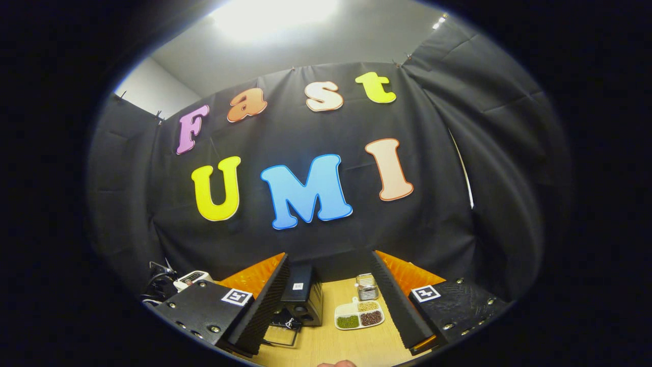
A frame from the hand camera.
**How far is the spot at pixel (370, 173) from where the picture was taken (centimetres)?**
It's about 68.5 cm away.

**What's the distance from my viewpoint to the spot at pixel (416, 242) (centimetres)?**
That's 66.6 cm.

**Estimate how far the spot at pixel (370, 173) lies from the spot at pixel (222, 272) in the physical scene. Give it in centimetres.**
91.7 cm or so.

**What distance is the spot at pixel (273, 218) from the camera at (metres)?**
Close to 0.660 m.

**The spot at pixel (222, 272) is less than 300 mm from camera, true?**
no

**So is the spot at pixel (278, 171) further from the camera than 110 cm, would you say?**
no

